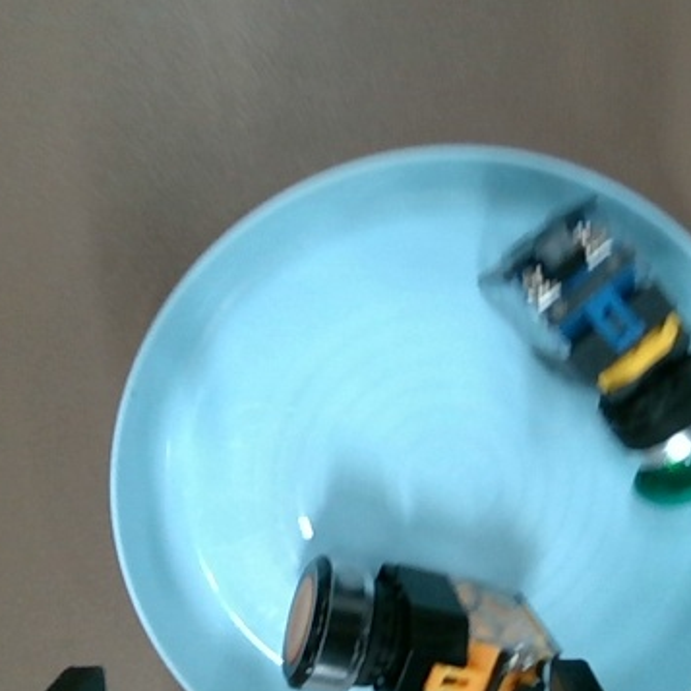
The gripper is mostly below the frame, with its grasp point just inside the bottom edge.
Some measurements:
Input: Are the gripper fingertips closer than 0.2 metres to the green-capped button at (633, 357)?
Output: yes
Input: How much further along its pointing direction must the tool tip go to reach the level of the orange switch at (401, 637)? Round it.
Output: 0.03 metres
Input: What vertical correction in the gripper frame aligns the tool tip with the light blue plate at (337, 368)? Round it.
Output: up by 0.07 metres
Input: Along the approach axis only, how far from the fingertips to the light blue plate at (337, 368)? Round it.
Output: 0.06 metres
